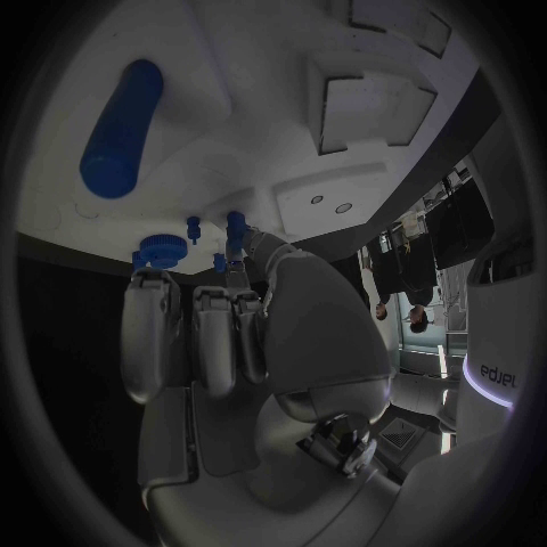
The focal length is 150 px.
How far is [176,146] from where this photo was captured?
56 mm

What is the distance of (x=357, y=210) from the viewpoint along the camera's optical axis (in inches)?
7.42

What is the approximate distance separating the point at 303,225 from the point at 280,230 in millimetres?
33

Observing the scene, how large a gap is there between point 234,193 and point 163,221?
0.076m

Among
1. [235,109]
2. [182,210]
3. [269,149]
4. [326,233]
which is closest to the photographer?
[235,109]

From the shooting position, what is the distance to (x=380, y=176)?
11.6cm

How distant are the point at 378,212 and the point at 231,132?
0.896ft

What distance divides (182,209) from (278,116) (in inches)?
4.01

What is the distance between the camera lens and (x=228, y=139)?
0.251 feet

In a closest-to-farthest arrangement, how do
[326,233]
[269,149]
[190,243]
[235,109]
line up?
[235,109] → [269,149] → [190,243] → [326,233]

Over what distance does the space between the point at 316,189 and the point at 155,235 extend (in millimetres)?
173

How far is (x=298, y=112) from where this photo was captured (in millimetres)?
68

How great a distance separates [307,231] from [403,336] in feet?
14.650

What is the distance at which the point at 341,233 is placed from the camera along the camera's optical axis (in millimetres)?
301

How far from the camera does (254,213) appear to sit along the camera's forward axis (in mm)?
161

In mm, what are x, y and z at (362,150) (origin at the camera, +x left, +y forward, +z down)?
(-76, 97, -80)

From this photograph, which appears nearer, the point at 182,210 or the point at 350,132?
the point at 350,132

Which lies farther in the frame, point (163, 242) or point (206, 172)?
point (163, 242)

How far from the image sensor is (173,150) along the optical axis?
0.189 feet

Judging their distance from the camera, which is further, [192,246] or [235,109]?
[192,246]

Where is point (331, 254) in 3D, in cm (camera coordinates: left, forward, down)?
(-21.6, 51.5, -5.2)

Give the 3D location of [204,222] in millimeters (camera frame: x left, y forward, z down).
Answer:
(72, 154, -44)

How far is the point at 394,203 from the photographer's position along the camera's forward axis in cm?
20.3
